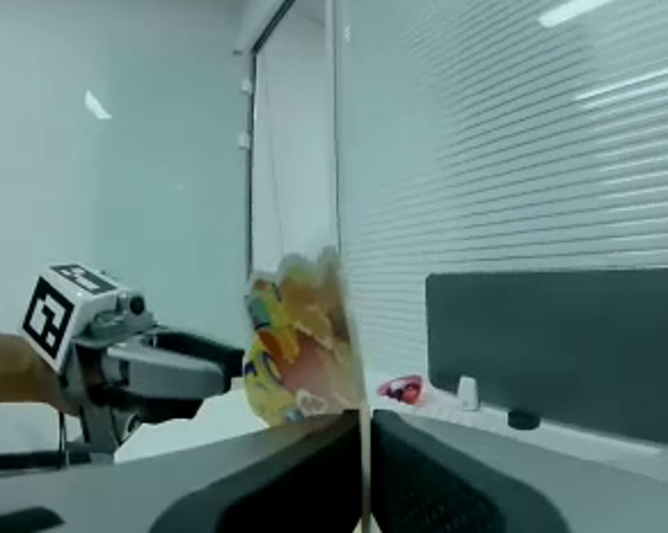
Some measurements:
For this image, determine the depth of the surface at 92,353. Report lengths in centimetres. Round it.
24 centimetres
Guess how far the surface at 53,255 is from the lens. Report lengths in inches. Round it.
57 inches
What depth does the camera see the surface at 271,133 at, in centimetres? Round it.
184 centimetres
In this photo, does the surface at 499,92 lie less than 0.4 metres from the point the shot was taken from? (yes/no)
No
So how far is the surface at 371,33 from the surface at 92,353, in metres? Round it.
1.04 metres
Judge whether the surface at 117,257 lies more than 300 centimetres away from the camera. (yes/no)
No
